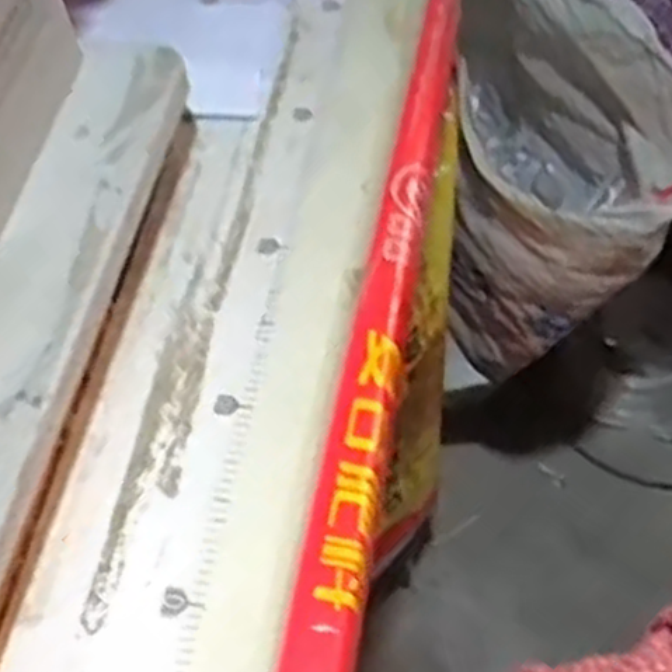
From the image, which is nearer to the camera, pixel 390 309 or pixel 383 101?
pixel 390 309

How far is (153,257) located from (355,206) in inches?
4.35

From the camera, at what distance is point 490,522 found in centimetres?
119.3

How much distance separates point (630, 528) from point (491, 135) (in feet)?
1.824

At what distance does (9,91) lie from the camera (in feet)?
1.578

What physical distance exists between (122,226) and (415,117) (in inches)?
7.60

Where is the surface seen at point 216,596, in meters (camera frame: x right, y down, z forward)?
(-0.050, 0.110, 0.421)

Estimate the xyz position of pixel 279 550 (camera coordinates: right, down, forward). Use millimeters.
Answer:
(-24, 92, 430)

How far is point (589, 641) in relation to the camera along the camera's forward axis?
1.183 meters

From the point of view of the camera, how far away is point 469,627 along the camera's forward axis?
3.925 feet

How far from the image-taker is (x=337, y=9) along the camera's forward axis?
0.658 meters

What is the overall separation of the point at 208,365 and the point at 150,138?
117 mm

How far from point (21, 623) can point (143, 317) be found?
0.165m

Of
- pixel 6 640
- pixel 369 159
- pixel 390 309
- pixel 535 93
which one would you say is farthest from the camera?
pixel 535 93

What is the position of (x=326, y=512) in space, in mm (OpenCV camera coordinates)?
(-4, 78, 441)

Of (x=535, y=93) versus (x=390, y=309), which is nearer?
(x=390, y=309)

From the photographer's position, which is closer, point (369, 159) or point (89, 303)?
point (89, 303)

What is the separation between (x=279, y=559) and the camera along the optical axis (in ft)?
1.407

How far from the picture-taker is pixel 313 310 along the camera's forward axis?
1.688 feet

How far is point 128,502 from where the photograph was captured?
0.452 meters

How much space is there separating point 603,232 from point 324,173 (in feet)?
0.994

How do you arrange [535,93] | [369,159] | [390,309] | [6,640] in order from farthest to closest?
[535,93], [369,159], [390,309], [6,640]

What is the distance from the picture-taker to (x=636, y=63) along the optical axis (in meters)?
0.850
